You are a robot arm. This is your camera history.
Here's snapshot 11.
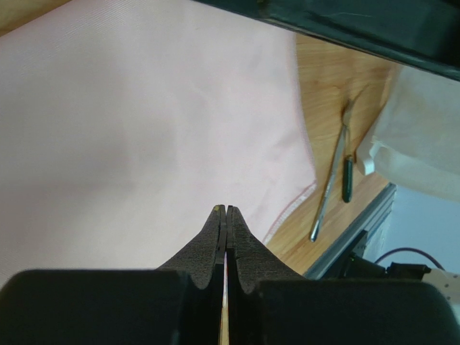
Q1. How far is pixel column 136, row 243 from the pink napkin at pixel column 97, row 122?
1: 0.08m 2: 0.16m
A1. 1: 0.08m

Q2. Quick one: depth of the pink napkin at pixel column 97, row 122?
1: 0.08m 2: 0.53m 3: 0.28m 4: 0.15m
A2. 4: 0.15m

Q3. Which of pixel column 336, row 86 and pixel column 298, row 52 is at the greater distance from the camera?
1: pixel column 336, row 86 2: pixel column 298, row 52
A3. 1: pixel column 336, row 86

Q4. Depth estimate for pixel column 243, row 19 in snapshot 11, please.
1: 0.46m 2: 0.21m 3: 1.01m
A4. 2: 0.21m

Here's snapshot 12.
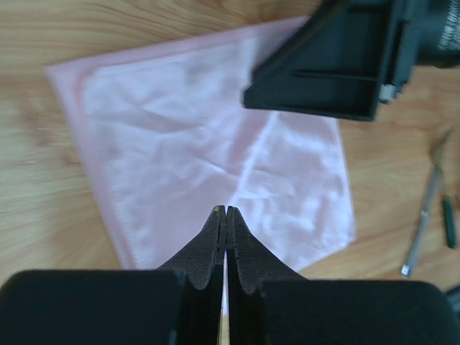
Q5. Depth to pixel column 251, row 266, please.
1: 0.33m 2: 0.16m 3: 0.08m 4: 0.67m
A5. 3: 0.08m

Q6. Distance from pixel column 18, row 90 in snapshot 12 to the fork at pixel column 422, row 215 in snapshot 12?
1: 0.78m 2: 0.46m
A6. 2: 0.46m

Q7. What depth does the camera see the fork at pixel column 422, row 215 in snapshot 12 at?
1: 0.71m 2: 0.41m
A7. 2: 0.41m

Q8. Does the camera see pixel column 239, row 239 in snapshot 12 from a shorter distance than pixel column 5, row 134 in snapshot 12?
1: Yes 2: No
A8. 1: Yes

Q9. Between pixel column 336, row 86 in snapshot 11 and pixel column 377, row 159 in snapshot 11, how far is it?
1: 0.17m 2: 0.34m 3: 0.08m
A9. 1: 0.17m

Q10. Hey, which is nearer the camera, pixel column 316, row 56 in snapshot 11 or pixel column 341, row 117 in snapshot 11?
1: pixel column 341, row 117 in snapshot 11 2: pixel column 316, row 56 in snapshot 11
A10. 2: pixel column 316, row 56 in snapshot 11

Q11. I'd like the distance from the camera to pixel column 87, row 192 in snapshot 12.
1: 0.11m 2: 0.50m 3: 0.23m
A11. 3: 0.23m

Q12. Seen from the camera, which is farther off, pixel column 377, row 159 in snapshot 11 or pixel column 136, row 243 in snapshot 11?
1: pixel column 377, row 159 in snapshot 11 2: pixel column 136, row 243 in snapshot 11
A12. 1: pixel column 377, row 159 in snapshot 11

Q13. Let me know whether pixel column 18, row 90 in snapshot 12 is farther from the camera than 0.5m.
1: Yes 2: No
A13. 2: No

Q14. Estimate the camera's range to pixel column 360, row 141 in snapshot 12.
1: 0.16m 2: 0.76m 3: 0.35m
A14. 3: 0.35m

